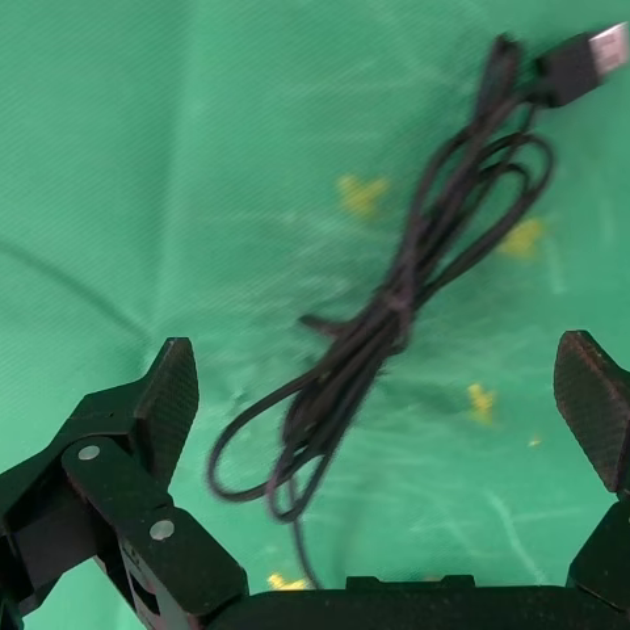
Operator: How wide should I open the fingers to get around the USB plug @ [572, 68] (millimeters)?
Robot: Roughly 17 millimeters.
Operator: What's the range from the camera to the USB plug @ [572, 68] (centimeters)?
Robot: The depth is 17.6 centimeters.
